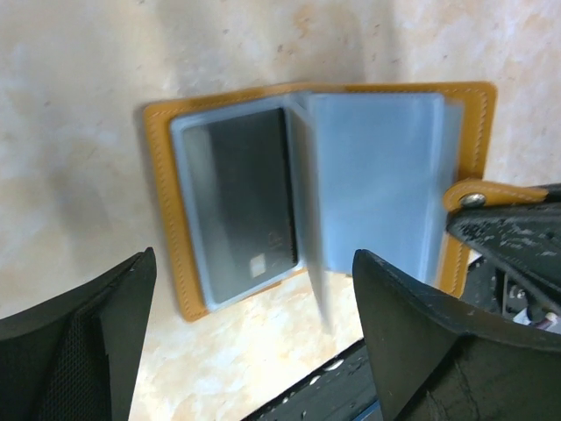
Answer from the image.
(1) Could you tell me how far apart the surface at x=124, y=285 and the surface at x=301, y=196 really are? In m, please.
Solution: 0.106 m
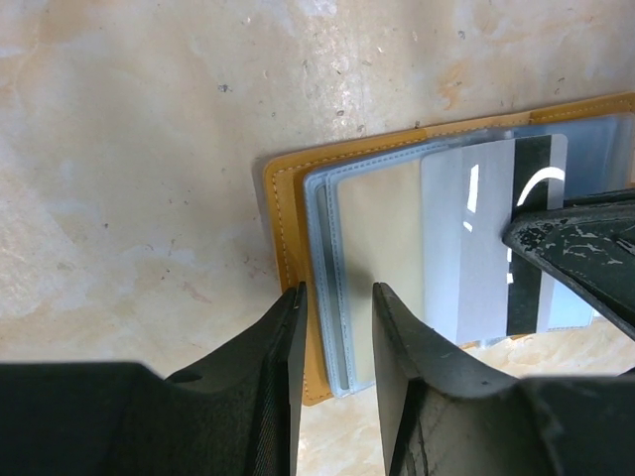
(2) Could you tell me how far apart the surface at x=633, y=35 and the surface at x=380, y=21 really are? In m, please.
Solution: 0.110 m
